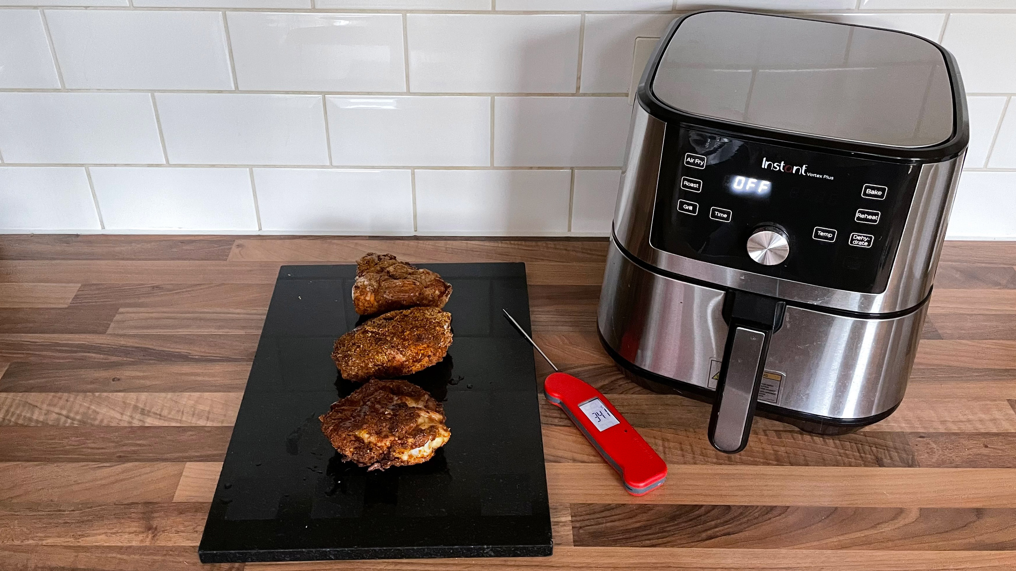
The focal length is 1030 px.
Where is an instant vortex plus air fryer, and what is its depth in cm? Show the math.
Location: (783, 219)
Opposite edges: (726, 450), (829, 23)
Size in pixels = sqrt((829 - 726)**2 + (450 - 23)**2) = 439 px
Real size ~ 37.0 cm
Depth = focal length * real size / size in pixels = 1030 * 37.0 / 439 = 86.8 cm
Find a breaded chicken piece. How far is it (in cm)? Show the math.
Location: (386, 425)
Opposite edges: (321, 426), (446, 426)
Size in pixels = 446 - 321 = 125 px
Real size ~ 10.7 cm
Depth = focal length * real size / size in pixels = 1030 * 10.7 / 125 = 88.2 cm
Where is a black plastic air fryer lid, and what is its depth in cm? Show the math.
Location: (810, 83)
Opposite edges: (651, 59), (965, 108)
Size in pixels = sqrt((965 - 651)**2 + (108 - 59)**2) = 318 px
Real size ~ 27.6 cm
Depth = focal length * real size / size in pixels = 1030 * 27.6 / 318 = 89.4 cm
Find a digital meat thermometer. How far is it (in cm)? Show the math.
Location: (604, 428)
Opposite edges: (502, 310), (656, 487)
Size in pixels = sqrt((656 - 502)**2 + (487 - 310)**2) = 235 px
Real size ~ 21.2 cm
Depth = focal length * real size / size in pixels = 1030 * 21.2 / 235 = 92.9 cm
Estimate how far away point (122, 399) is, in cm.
97.6
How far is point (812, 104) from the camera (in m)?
0.863
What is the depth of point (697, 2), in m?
1.104
